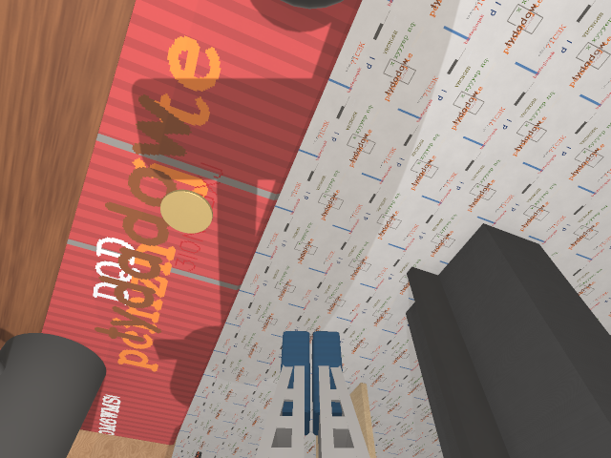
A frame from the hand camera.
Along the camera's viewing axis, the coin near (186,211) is 18 centimeters out.
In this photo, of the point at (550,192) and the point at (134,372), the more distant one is the point at (550,192).
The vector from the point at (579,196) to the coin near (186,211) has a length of 147 centimeters.
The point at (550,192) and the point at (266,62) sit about 140 centimeters from each other.
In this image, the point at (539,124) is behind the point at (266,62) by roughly 97 centimeters.
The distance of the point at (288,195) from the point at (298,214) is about 9 centimeters.
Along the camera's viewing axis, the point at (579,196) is 126 centimeters out.
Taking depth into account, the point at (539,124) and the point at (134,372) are 125 centimeters apart.
